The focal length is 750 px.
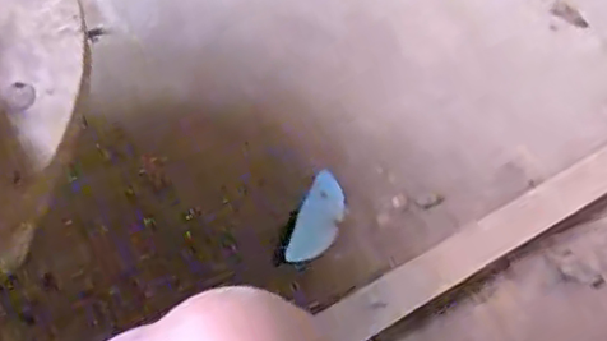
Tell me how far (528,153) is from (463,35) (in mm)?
193

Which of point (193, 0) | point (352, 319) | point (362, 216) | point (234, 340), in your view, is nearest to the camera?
point (234, 340)

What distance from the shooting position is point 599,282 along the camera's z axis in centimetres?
87.2

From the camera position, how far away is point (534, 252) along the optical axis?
0.876 m

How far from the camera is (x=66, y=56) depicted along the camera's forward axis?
576 mm

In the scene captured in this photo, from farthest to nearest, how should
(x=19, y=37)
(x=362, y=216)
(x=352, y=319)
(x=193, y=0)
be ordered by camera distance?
(x=193, y=0), (x=362, y=216), (x=352, y=319), (x=19, y=37)

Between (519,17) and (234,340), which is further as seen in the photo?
(519,17)

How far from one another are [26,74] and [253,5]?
457mm

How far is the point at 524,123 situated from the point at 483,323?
0.266m

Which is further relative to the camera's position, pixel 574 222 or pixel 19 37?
pixel 574 222

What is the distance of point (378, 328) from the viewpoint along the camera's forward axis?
2.596ft

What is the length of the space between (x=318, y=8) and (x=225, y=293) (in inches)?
28.28

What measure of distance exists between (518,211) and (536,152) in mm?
111

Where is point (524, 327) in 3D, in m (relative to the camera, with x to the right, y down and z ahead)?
(0.235, 0.168, 0.840)

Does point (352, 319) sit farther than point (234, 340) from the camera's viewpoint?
Yes

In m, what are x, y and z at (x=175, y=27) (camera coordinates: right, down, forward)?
(-0.163, -0.182, 0.942)

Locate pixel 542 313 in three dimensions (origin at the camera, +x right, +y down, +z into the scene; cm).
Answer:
(25.7, 15.5, 85.2)

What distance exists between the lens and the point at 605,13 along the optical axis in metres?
1.041

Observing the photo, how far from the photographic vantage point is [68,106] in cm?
57.5

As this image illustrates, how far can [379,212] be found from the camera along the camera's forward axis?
0.880 m

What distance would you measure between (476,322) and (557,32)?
0.419 metres

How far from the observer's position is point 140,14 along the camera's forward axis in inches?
37.15

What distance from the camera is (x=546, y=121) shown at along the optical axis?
950mm
